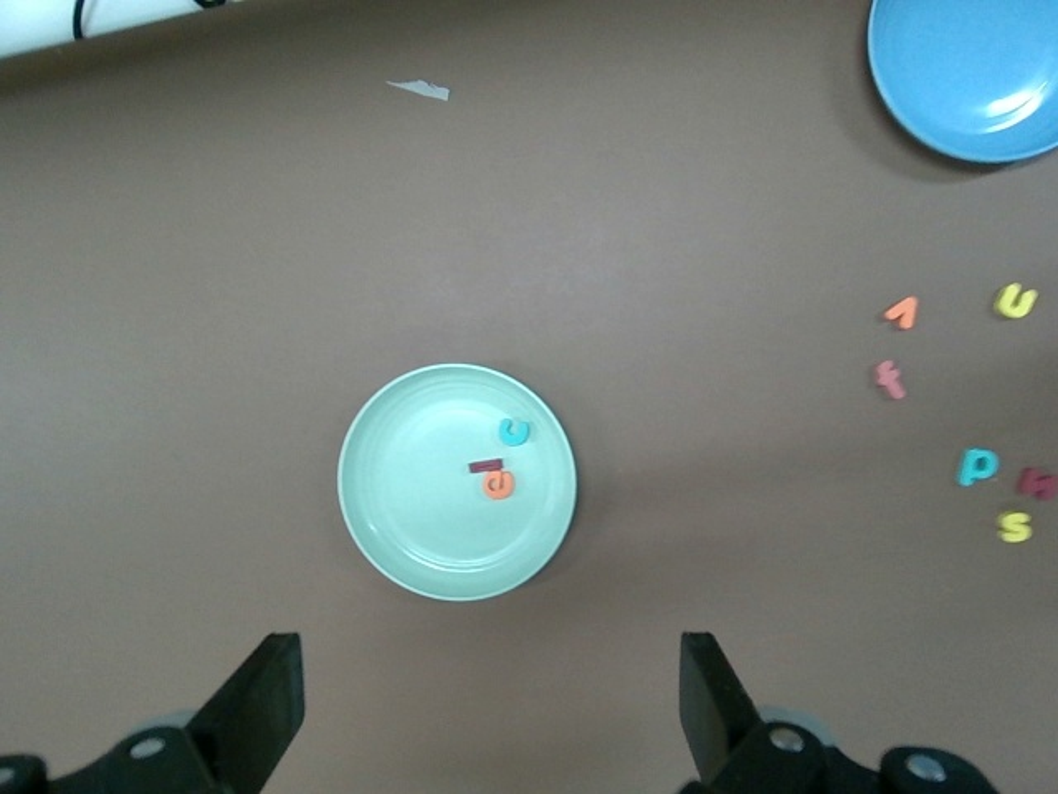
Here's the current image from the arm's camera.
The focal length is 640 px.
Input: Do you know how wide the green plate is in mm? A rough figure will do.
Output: 197
